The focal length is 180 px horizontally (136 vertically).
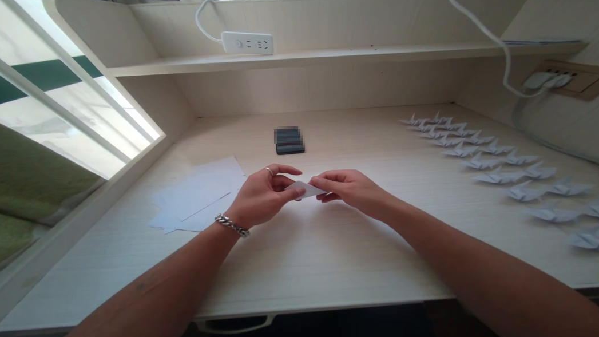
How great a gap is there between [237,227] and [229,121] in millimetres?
540

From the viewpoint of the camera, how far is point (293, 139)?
484mm

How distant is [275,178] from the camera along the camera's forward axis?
0.919 ft

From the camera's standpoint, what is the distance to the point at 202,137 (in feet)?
1.762

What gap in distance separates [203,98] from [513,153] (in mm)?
866

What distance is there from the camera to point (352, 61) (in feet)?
1.745

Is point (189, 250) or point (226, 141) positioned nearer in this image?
point (189, 250)

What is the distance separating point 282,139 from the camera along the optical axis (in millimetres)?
483

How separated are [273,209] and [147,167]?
0.387m

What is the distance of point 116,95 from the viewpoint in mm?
458

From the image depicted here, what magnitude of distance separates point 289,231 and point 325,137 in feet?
1.201

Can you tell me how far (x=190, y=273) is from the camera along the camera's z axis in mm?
199

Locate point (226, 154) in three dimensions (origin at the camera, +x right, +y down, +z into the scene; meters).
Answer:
(-0.188, -0.051, 0.464)

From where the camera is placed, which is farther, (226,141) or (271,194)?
(226,141)

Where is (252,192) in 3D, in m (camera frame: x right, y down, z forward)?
(-0.062, 0.041, 0.239)

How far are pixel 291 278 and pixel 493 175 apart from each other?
441 millimetres

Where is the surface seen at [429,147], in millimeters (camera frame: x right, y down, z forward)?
(328, -73, 450)

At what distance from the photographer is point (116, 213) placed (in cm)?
32.6

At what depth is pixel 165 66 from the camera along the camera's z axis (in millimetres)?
383

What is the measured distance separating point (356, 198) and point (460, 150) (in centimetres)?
35.7
